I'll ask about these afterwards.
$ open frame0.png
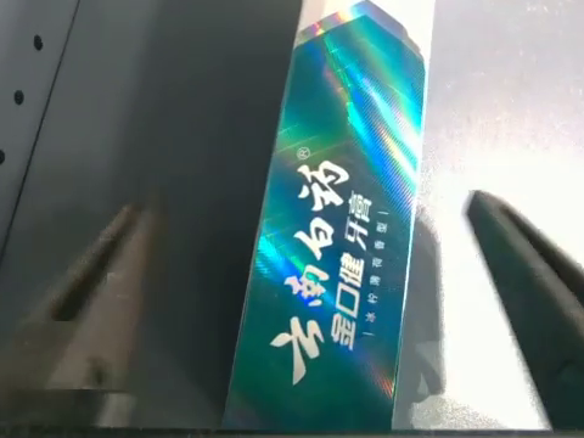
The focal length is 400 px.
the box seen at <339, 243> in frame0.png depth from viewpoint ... 9.7 centimetres
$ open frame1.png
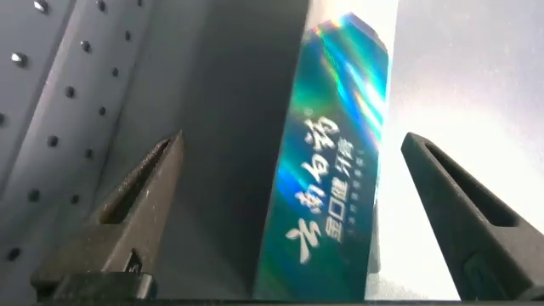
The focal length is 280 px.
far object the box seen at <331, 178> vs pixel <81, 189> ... pixel <81, 189>
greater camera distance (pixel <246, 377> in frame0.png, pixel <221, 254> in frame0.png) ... pixel <221, 254> in frame0.png
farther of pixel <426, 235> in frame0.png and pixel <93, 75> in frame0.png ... pixel <93, 75> in frame0.png
